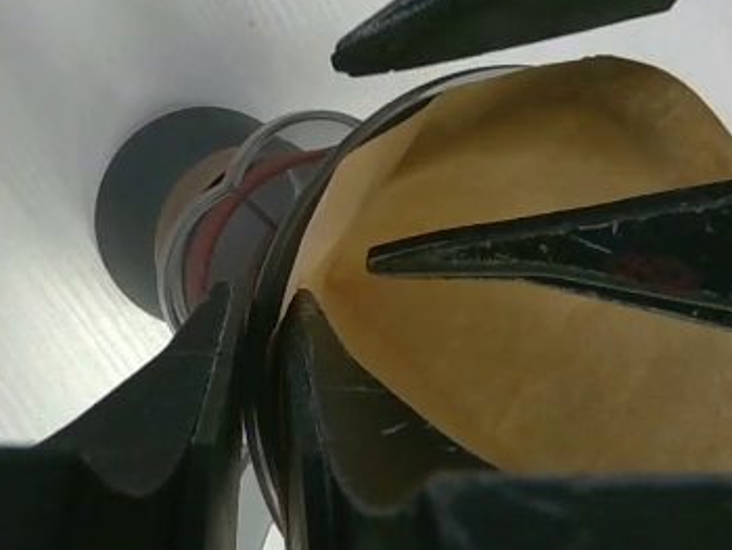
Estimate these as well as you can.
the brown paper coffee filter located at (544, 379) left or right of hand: right
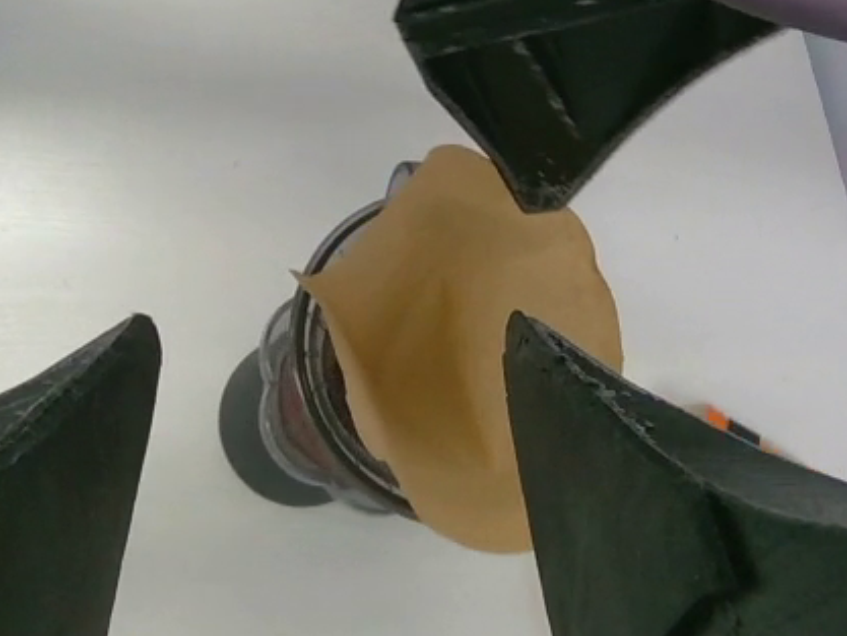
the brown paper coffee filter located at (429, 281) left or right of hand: right
